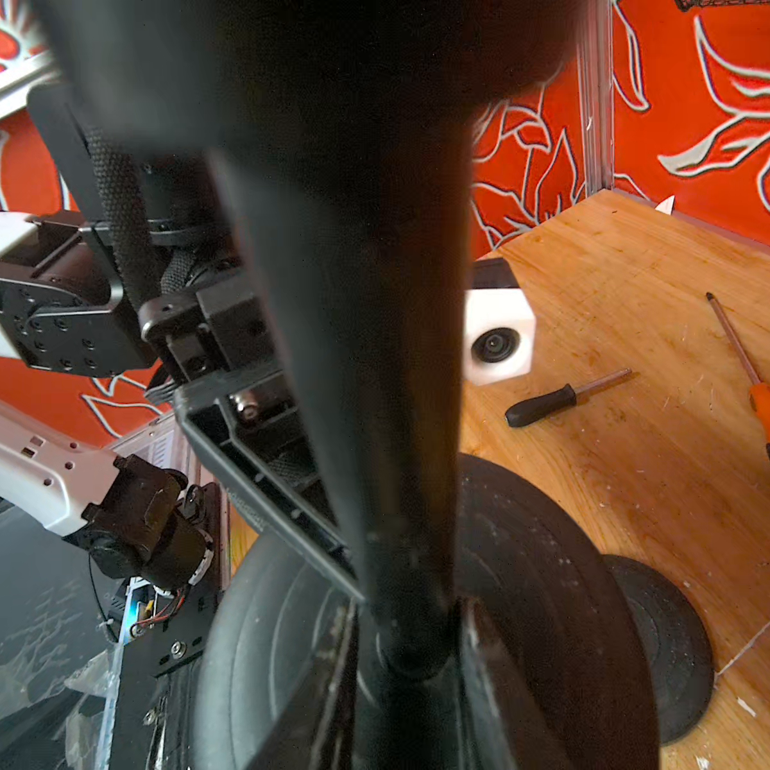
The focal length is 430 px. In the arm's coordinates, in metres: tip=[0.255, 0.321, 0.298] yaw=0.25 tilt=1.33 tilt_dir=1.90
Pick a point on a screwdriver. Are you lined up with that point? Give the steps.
Screwdriver: pixel (543, 405)
Spot straight below the gripper: (410, 621)
Offset right in the image ≈ 0.069 m
Offset up in the image ≈ 0.292 m
Image right, in the arm's axes = (cos(yaw), sin(yaw)) = (cos(0.25), sin(0.25)) = (0.969, 0.247)
Image up, in the arm's axes = (-sin(yaw), cos(yaw)) = (-0.247, 0.969)
Move = offset right × image right + offset up × image up = 0.069 × (0.969, 0.247) + 0.292 × (-0.247, 0.969) = (-0.005, 0.300) m
New position = tip + move = (0.255, 0.321) + (-0.005, 0.300) = (0.250, 0.621) m
Distance to move = √((-0.005)² + 0.300²) = 0.300 m
Lined up (within 0.02 m)? 0.300 ≥ 0.02, so no
